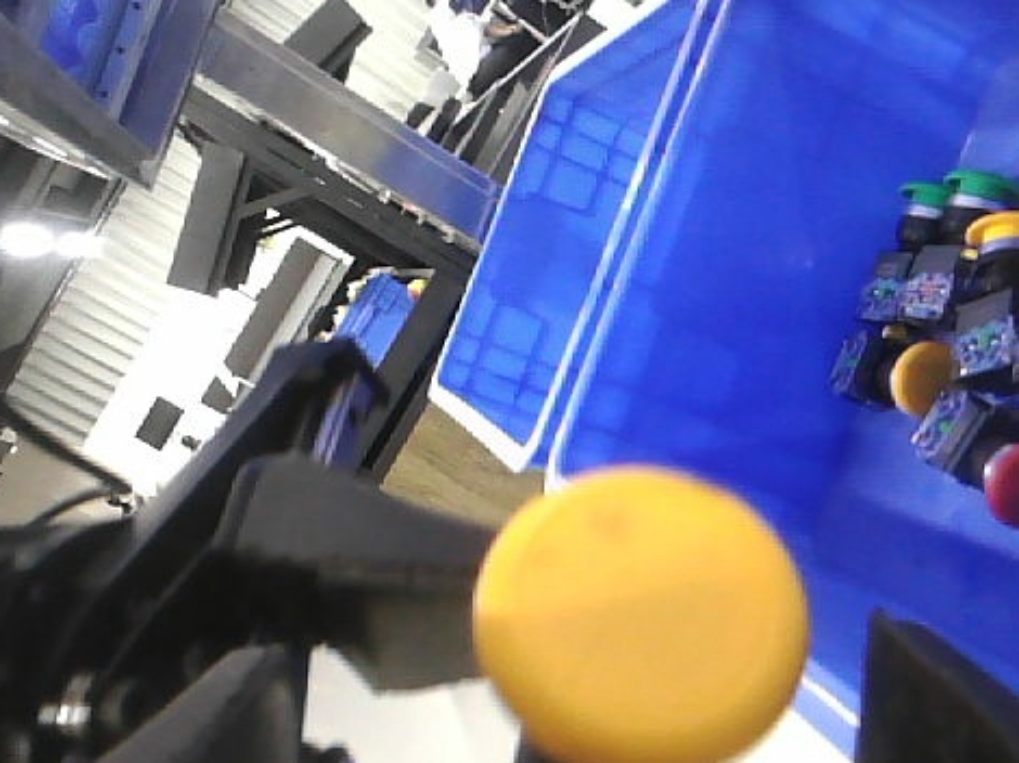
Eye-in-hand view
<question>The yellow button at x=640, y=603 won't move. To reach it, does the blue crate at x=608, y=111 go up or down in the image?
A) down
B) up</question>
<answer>A) down</answer>
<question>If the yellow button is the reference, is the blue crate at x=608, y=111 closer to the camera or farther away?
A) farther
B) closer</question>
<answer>A) farther</answer>
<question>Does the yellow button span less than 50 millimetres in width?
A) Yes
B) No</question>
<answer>A) Yes</answer>
